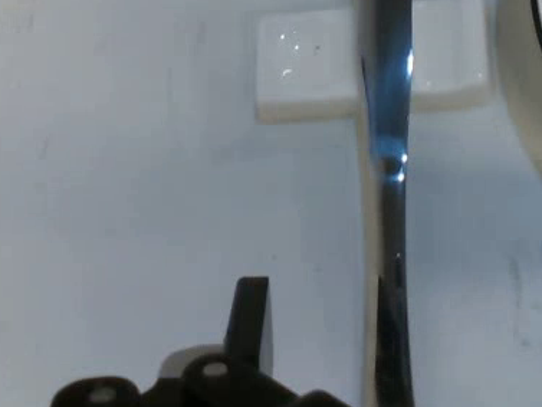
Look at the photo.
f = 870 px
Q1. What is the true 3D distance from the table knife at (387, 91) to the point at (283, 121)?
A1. around 4.1 cm

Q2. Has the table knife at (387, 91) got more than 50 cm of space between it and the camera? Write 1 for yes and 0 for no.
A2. 0

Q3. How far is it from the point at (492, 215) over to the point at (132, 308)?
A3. around 12.1 cm

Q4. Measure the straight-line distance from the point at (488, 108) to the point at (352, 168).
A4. around 4.8 cm

